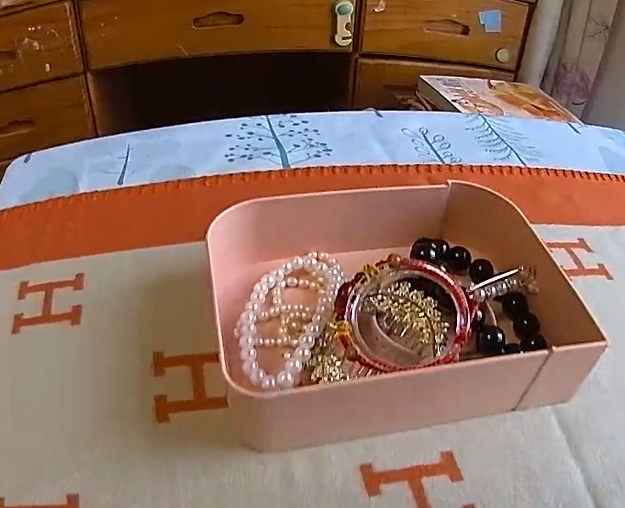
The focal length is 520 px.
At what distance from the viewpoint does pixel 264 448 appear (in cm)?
21.6

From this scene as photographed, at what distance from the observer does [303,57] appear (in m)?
1.022

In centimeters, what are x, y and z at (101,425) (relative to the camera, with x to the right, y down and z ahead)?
(-10.2, 7.8, 22.6)

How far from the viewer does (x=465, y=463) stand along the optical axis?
21.8cm

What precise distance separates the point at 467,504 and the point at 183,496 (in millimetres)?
126

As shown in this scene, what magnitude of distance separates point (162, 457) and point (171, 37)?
844 millimetres

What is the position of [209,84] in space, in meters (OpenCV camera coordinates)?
(-0.219, -0.382, 1.098)

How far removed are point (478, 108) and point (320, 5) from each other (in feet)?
1.132

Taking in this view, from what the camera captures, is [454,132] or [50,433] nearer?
[50,433]

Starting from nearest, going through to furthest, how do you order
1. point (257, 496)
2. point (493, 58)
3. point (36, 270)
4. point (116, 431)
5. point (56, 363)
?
point (257, 496)
point (116, 431)
point (56, 363)
point (36, 270)
point (493, 58)

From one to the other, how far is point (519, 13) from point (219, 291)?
0.914 m

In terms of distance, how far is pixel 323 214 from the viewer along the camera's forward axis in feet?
0.982

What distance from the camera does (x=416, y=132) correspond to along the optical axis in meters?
0.460

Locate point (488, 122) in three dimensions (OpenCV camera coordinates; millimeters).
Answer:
(172, -139, 494)

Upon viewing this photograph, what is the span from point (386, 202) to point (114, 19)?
2.528 ft

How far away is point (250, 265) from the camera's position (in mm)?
306

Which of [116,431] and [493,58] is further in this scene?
[493,58]

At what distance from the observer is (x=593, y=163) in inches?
18.06

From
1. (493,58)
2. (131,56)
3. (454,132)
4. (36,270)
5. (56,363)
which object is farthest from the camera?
(493,58)

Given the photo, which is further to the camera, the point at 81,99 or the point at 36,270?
the point at 81,99

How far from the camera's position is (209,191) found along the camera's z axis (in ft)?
1.217

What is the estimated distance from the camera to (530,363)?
21.2 cm

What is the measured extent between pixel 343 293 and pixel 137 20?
0.807 meters
